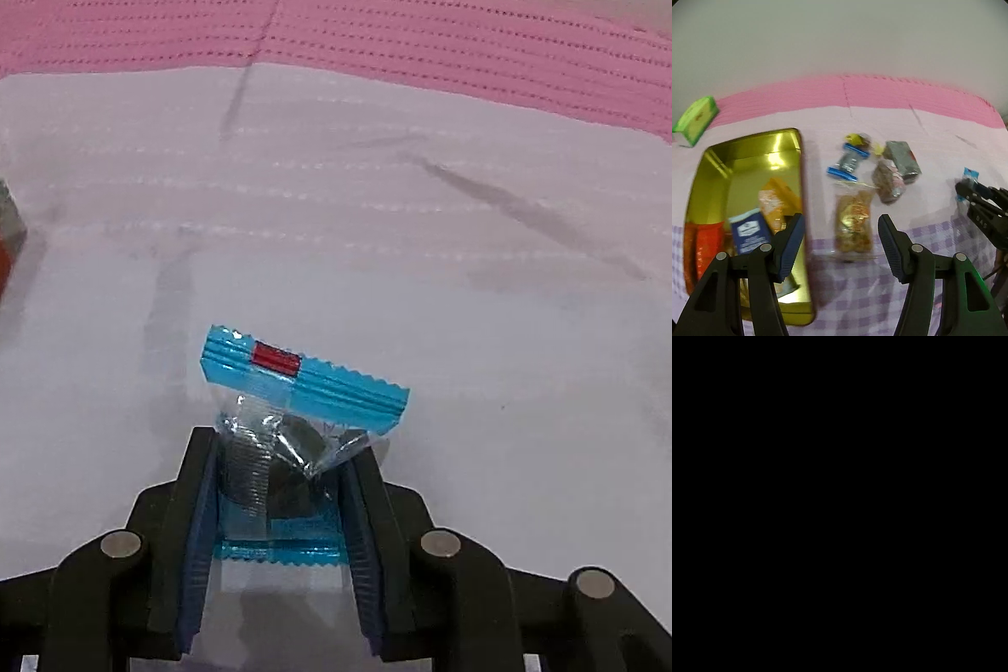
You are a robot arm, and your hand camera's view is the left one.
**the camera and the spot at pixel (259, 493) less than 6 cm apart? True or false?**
False

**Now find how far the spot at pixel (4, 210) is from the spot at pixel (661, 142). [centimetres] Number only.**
31.6

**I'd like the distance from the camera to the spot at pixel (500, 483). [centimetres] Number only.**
12.9

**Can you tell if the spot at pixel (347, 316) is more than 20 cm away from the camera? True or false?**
False

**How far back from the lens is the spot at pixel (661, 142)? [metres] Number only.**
0.239

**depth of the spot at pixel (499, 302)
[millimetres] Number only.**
162

